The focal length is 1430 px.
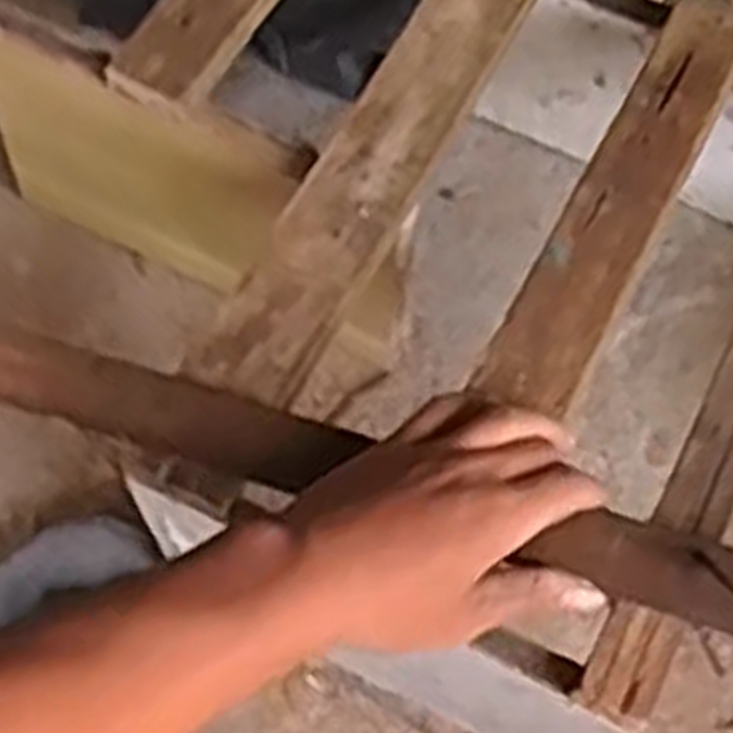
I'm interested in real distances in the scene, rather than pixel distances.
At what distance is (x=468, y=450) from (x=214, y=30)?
28.8 centimetres

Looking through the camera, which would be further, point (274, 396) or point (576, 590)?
point (274, 396)

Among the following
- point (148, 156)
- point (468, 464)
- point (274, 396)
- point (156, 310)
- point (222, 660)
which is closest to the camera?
point (222, 660)

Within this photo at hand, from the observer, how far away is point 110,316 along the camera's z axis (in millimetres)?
876

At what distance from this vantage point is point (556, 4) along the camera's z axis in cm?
77.4

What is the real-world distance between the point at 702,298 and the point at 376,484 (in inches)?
14.27

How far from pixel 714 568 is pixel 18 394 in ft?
1.01

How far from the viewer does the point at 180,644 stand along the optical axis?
1.550ft

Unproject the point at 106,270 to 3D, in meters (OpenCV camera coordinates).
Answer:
(-0.158, -0.059, 0.884)

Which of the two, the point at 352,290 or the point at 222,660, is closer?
the point at 222,660

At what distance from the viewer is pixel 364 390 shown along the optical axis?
83.2cm

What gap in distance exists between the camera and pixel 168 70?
0.73 meters

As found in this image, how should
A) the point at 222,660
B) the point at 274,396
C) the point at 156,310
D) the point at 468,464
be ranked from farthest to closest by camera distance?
1. the point at 156,310
2. the point at 274,396
3. the point at 468,464
4. the point at 222,660

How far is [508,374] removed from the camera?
2.143 ft

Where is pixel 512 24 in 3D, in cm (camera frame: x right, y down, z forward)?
(7.8, -18.3, 74.7)

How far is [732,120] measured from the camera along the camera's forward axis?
78.2cm

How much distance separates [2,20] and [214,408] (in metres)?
0.27

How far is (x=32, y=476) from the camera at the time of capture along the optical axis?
32.50 inches

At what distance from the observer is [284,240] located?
0.69 m

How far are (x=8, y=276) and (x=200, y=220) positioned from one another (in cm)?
16.7

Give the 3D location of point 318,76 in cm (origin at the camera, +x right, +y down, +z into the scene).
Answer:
(-3.2, -19.1, 93.4)

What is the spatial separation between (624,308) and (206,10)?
0.989ft
